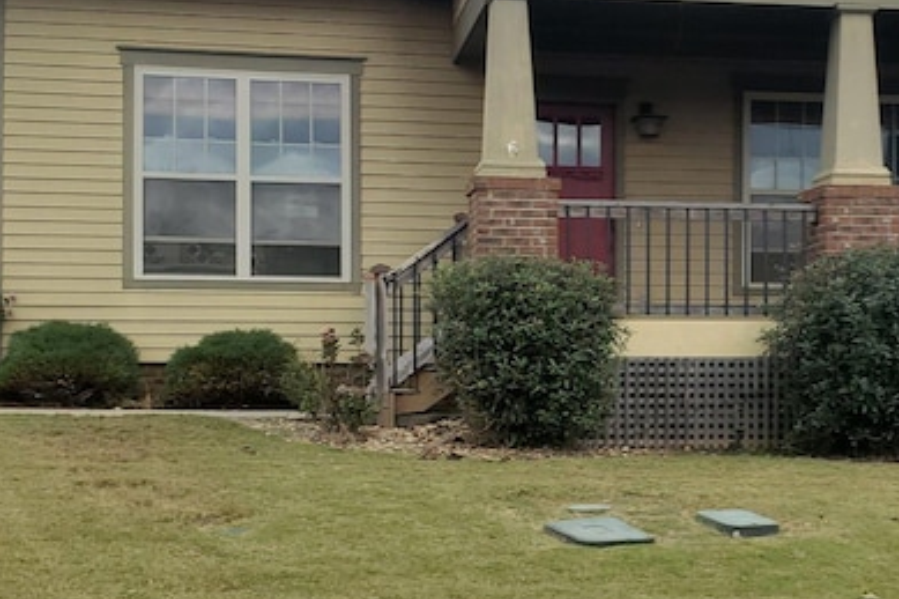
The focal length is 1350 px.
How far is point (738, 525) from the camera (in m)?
6.453
